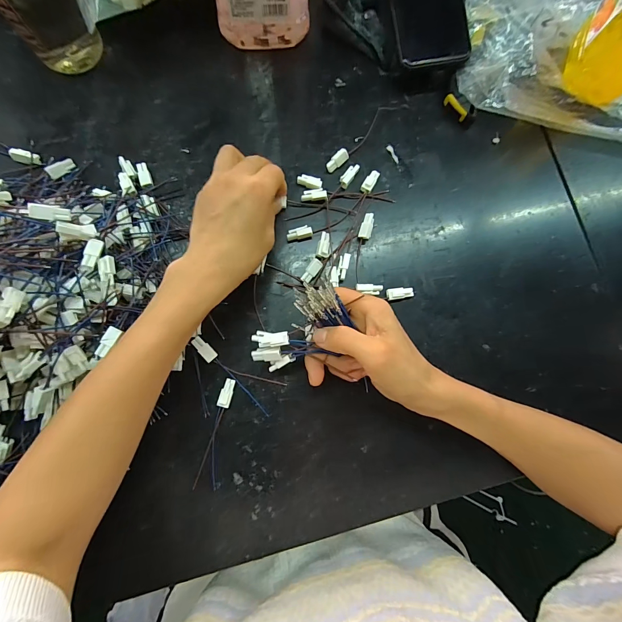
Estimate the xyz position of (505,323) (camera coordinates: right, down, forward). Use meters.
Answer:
(0.193, 0.013, 0.316)

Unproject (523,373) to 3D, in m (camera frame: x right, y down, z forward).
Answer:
(0.207, 0.061, 0.312)

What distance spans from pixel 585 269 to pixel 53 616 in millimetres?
503

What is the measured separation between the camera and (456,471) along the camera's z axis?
0.966 ft

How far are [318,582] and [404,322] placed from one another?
228 mm

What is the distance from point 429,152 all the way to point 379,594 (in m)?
0.398

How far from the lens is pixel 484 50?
0.342m

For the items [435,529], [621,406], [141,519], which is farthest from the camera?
[435,529]

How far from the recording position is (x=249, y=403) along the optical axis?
11.47 inches

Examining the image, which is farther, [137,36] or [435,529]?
[435,529]

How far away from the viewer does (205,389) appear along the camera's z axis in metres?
0.290

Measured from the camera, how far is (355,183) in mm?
334

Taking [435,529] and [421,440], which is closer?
[421,440]

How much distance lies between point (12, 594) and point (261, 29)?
49.7 cm

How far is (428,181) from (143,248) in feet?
0.966

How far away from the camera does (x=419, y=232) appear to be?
32.7 centimetres

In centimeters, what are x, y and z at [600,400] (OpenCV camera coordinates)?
(27.8, 8.6, 30.7)

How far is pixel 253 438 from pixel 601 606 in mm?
271

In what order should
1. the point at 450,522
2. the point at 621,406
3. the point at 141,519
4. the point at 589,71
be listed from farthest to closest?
the point at 450,522, the point at 589,71, the point at 621,406, the point at 141,519

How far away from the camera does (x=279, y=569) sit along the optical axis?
0.966ft

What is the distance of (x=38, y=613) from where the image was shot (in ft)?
0.568

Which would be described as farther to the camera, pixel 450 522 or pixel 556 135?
pixel 450 522

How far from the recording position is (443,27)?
1.088 feet
